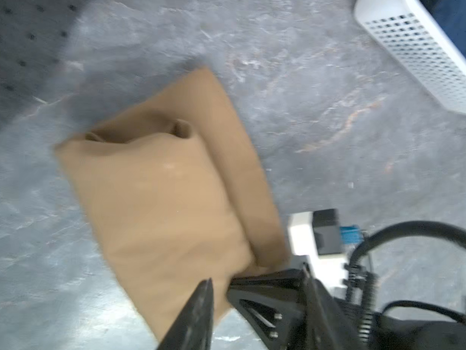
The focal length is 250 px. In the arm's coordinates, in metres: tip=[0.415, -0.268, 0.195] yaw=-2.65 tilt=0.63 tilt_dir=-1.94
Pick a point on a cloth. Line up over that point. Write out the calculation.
Cloth: pixel (163, 170)
Where the gripper would land: (179, 193)
Gap right in the image ≈ -0.013 m
Gap up in the image ≈ 0.020 m
Image right, in the arm's axes = (cos(yaw), sin(yaw)) = (cos(-2.65), sin(-2.65)) = (-0.882, -0.472)
Image up, in the arm's axes = (-sin(yaw), cos(yaw)) = (0.472, -0.882)
Move = gap right × image right + gap up × image up = -0.013 × (-0.882, -0.472) + 0.020 × (0.472, -0.882) = (0.021, -0.012) m
New position = tip + move = (0.415, -0.268) + (0.021, -0.012) = (0.436, -0.280) m
Length of the move = √(0.021² + (-0.012)²) = 0.024 m
Lined up before moving (within 0.02 m)? 0.024 ≥ 0.02, so no
